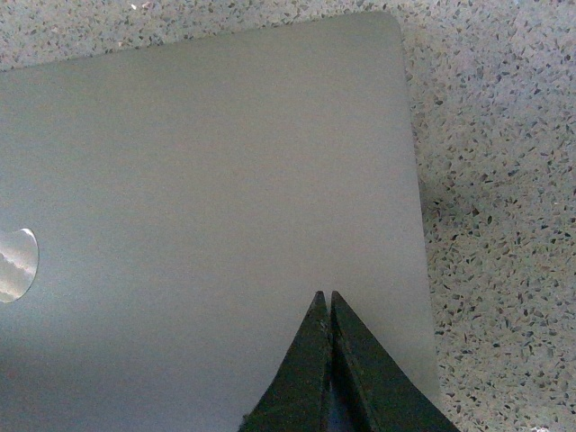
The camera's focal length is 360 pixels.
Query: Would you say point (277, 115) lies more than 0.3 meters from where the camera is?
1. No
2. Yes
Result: 1. No
